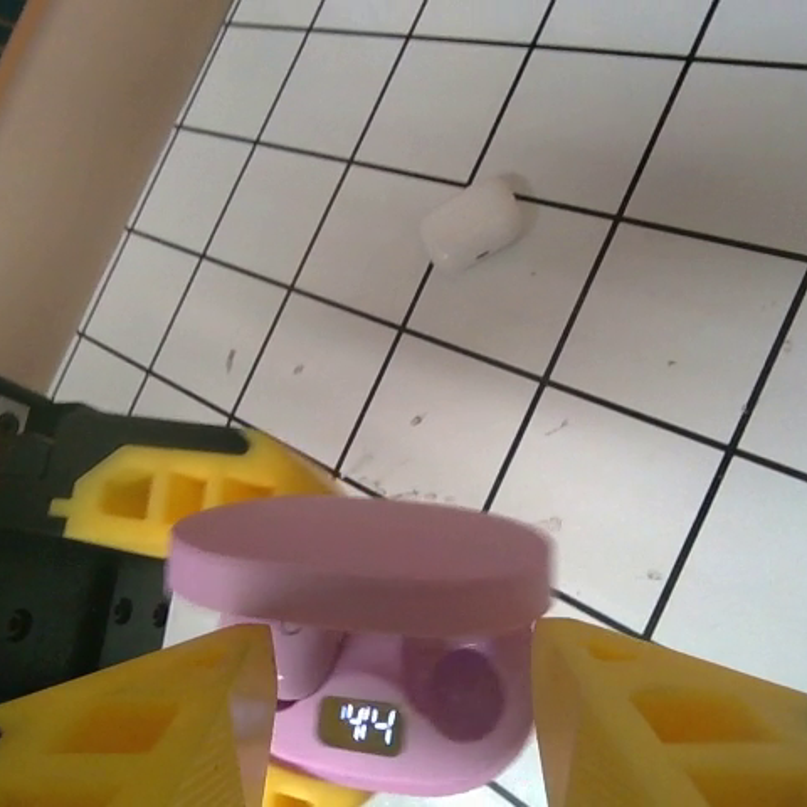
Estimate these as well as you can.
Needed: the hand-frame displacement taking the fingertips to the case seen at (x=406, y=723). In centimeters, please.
0.1 cm right; 1.5 cm down; 0.1 cm forward
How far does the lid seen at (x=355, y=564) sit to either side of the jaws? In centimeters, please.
0.6 cm left
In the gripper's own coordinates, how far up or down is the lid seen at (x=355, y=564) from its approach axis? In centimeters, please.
1.6 cm up
